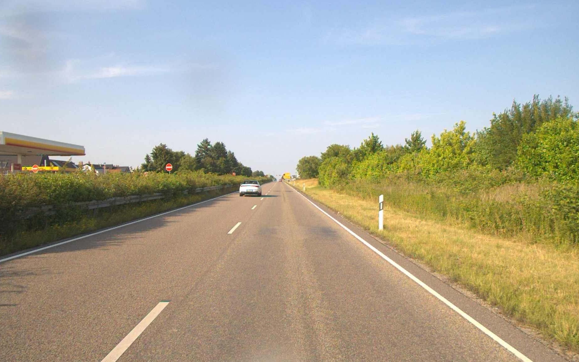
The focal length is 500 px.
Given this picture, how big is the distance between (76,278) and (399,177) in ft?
127

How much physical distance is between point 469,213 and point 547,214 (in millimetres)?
5291

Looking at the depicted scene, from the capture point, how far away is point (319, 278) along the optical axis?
7.98 meters

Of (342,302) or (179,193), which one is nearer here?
(342,302)

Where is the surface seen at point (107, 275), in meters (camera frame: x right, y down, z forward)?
(-2.89, 1.43, 8.03)

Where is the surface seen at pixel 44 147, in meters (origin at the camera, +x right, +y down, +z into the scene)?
(-25.04, -3.28, 51.64)

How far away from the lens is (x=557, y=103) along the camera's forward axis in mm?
34451

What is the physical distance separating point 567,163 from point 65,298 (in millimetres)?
27741

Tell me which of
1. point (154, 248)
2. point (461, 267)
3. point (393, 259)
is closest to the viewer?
point (461, 267)

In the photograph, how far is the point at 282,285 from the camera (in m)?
7.42

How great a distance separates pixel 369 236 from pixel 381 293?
23.7 ft

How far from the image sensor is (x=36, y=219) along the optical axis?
12.7m

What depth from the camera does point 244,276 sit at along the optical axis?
315 inches

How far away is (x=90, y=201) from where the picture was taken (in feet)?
52.7

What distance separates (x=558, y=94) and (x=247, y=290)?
111ft

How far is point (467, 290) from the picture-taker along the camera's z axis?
7466 millimetres

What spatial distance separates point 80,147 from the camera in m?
61.3

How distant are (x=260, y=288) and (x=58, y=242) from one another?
276 inches

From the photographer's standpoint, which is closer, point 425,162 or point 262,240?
point 262,240

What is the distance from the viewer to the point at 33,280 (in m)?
7.54

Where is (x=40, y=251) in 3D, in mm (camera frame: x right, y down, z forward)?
(-5192, 1403, 10523)

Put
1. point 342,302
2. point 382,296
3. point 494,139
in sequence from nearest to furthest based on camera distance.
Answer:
point 342,302, point 382,296, point 494,139

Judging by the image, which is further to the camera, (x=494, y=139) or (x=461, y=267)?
(x=494, y=139)
